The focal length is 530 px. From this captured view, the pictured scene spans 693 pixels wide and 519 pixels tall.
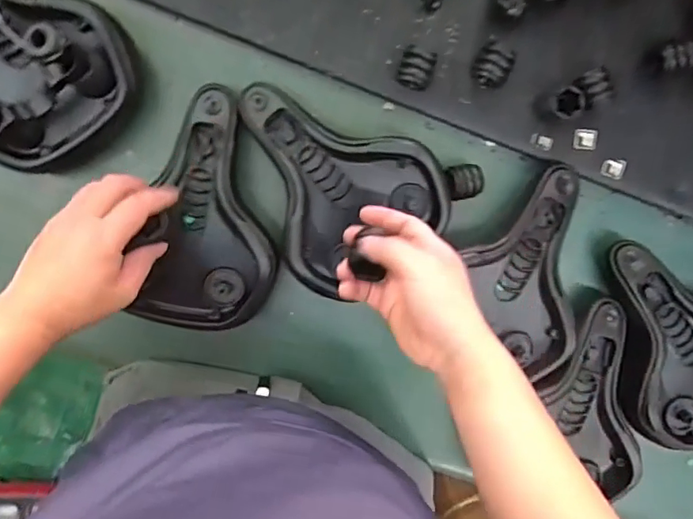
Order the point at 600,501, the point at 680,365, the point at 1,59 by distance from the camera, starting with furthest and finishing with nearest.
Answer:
1. the point at 680,365
2. the point at 1,59
3. the point at 600,501

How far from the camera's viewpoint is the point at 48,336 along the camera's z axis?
0.389 meters

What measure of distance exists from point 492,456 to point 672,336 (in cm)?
34.8

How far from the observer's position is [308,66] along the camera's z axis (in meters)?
0.575

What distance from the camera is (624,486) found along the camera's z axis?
608 mm

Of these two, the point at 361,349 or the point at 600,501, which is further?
the point at 361,349

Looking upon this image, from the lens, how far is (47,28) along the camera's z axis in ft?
1.470

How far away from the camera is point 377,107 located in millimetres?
585

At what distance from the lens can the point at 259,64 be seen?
0.576 meters

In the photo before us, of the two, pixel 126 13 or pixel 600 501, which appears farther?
pixel 126 13

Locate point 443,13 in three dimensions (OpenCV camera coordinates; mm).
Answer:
(102, -260, 556)

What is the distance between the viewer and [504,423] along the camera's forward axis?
0.368m

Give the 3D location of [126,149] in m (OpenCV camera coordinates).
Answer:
(-0.246, -0.124, 0.590)

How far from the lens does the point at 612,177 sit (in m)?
0.594

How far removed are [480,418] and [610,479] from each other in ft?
1.154

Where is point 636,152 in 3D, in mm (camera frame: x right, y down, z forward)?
(326, -120, 591)

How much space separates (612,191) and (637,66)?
5.39 inches

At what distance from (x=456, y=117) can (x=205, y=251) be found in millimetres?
312

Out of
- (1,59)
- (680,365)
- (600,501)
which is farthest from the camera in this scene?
(680,365)

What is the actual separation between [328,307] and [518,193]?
0.268 m

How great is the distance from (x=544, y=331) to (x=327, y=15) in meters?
0.418

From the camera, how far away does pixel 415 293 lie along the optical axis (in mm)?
413
